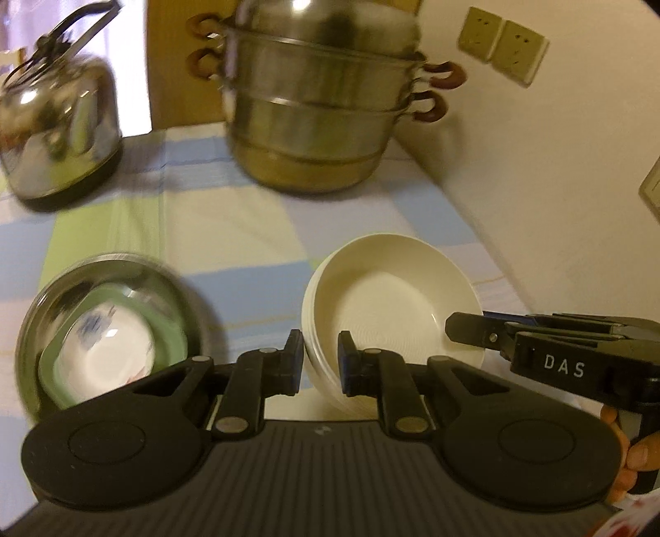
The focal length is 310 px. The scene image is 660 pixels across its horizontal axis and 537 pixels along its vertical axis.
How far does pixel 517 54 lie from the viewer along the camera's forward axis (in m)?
0.307

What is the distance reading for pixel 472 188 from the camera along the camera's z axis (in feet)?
1.541

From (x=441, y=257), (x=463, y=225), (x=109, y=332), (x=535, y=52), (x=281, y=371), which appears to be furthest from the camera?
(x=463, y=225)

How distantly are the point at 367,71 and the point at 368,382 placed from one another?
32.1 cm

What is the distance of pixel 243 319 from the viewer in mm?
299

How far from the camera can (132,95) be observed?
0.420 metres

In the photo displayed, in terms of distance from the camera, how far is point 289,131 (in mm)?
344

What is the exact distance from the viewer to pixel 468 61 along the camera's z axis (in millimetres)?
402

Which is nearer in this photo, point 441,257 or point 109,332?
point 441,257

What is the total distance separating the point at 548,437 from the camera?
0.149ft

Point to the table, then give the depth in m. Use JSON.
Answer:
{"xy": [256, 231], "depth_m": 0.377}

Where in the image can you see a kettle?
(61, 136)

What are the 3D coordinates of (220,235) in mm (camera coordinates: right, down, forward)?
(-124, -32, 361)

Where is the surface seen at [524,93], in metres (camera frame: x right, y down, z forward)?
(0.294, -0.245, 0.327)

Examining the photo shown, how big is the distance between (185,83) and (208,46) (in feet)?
0.334

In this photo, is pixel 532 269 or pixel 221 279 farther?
pixel 532 269

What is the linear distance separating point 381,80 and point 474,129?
22.6 centimetres

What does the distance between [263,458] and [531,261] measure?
1.521 feet

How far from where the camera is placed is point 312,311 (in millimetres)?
156

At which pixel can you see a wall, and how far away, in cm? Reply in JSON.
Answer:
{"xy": [536, 186], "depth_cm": 35.3}
